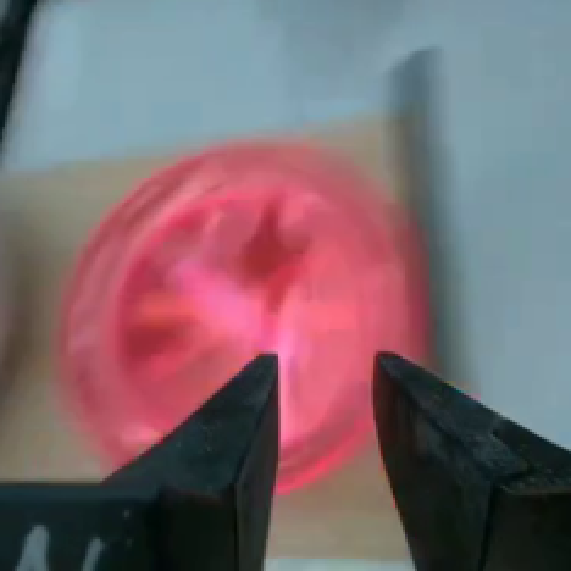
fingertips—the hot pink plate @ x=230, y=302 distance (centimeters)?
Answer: 13.3
